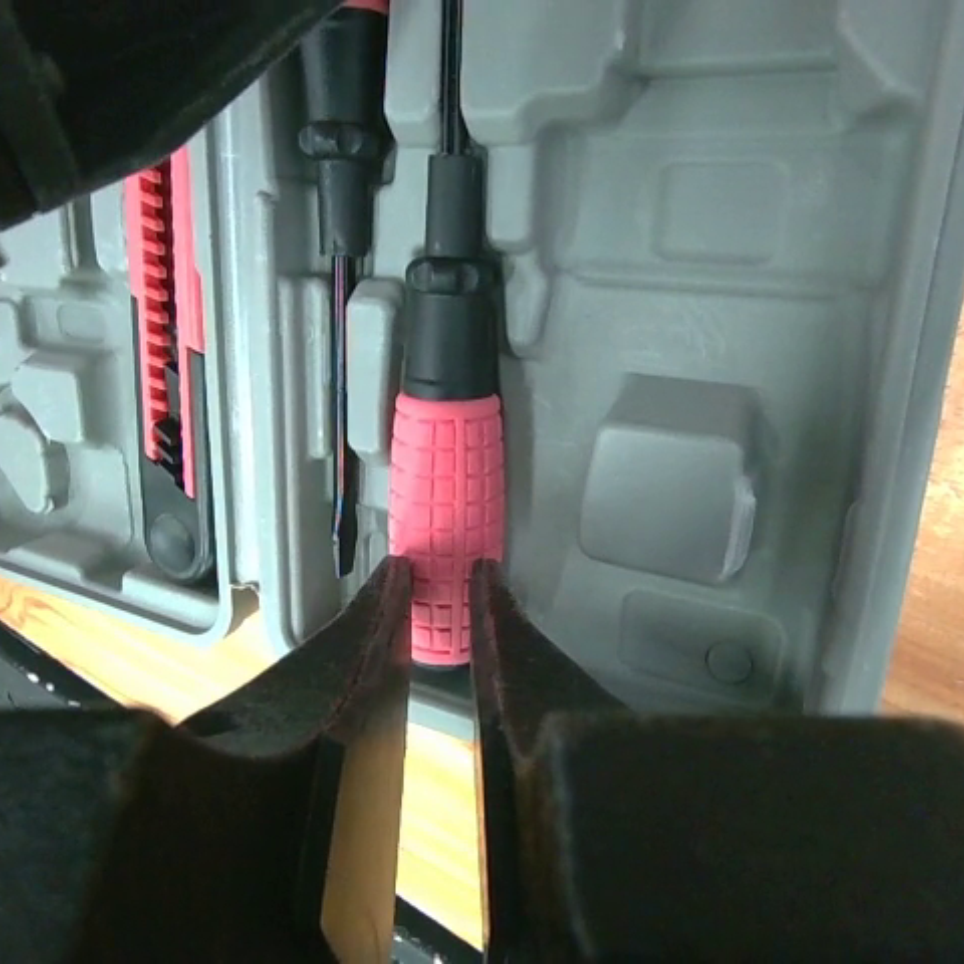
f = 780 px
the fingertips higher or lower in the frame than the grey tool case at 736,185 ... lower
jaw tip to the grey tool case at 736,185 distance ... 3 inches
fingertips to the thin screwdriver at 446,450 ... 1 inch
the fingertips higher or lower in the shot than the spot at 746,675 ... higher
